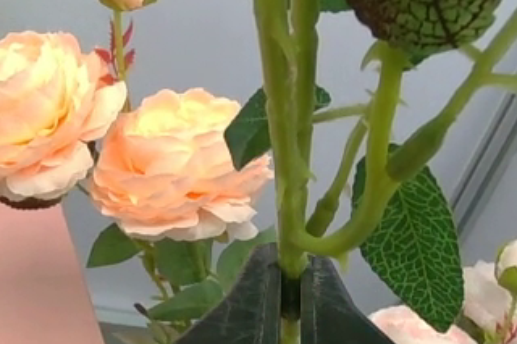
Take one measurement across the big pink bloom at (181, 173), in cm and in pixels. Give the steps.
Physical size ≈ 6.2 cm
Edge pixels: (181, 94), (181, 239)
Size in the image = 239 - 94 = 145 px
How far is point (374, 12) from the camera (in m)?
0.08
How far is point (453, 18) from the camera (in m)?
0.08
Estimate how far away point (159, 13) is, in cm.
63.0
